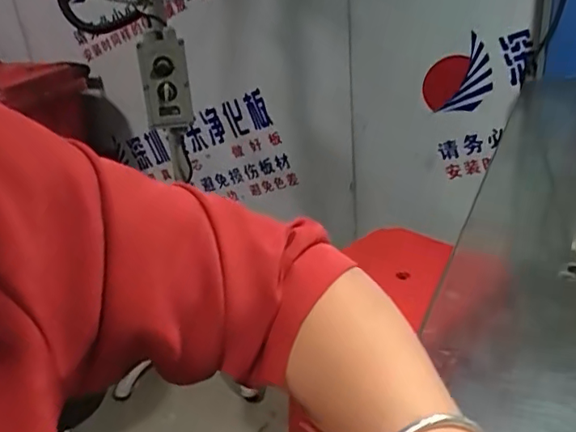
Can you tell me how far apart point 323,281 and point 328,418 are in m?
0.07

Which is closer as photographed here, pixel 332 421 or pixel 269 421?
pixel 332 421

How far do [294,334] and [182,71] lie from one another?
113.5 centimetres

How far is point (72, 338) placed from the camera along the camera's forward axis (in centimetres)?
21.8

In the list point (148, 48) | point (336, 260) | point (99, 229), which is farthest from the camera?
point (148, 48)

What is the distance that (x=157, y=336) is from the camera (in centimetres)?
24.9

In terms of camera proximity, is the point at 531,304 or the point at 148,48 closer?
the point at 531,304

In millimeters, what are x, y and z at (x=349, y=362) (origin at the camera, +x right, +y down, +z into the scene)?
(30, 72, 273)

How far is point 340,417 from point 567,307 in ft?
2.82

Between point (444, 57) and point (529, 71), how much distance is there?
270 mm

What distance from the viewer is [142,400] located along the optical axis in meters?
1.52

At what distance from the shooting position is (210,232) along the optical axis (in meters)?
0.27

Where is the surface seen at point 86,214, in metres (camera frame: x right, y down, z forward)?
(-0.083, 0.000, 0.227)

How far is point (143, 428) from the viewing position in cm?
140.1

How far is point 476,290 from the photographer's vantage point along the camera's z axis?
1036 millimetres

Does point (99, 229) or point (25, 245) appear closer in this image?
point (25, 245)

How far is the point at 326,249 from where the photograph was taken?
325 millimetres

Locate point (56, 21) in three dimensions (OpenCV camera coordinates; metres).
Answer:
(-0.808, -0.678, 1.925)

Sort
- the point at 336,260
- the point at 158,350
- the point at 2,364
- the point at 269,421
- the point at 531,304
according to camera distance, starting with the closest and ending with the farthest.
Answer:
the point at 2,364 → the point at 158,350 → the point at 336,260 → the point at 531,304 → the point at 269,421

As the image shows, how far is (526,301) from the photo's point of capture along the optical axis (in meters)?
1.04

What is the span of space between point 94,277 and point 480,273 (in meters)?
0.89

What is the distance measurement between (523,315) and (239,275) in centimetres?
92.5

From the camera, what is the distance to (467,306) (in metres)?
1.08
